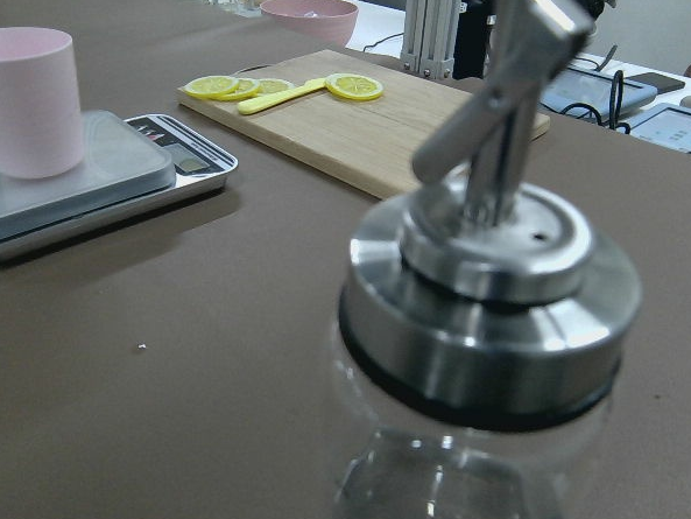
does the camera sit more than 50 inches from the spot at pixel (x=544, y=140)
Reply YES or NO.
NO

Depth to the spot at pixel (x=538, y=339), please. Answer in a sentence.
The spot at pixel (x=538, y=339) lies at roughly 0.080 metres from the camera.

